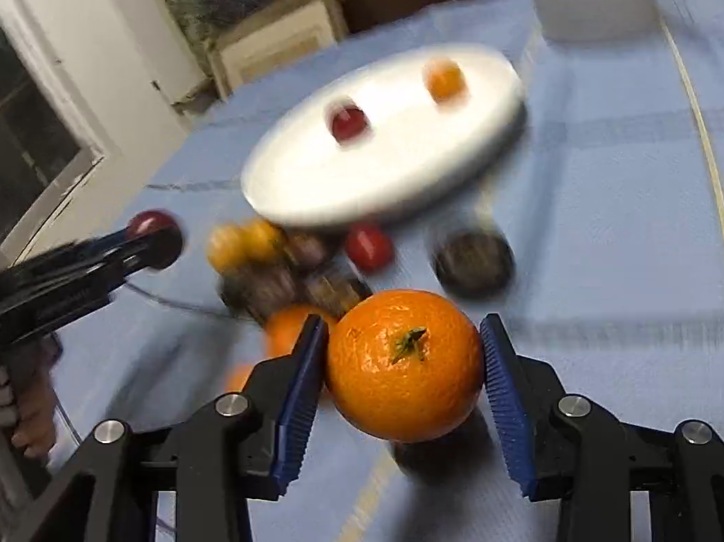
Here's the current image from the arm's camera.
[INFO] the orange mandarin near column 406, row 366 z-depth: 9.9 centimeters
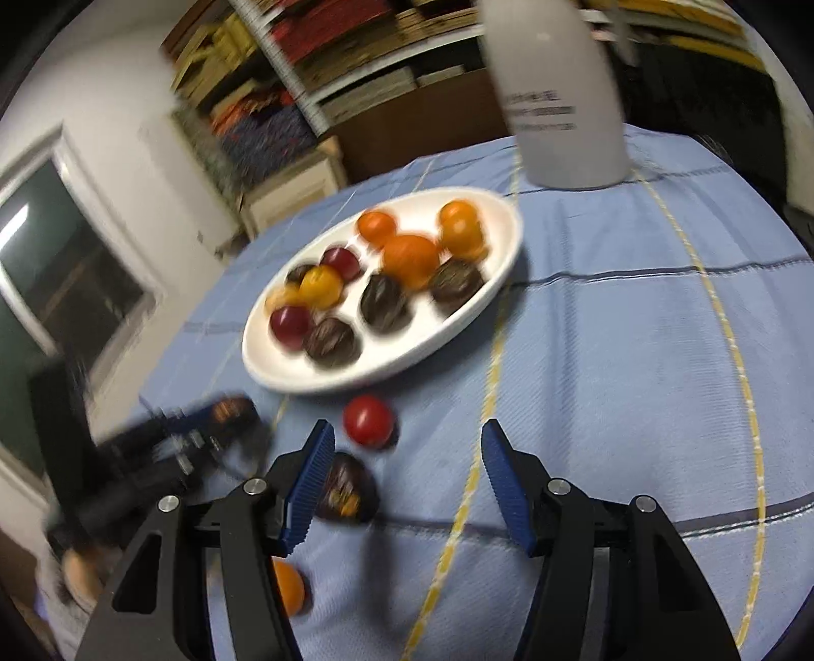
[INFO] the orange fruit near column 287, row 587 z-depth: 11.1 centimeters
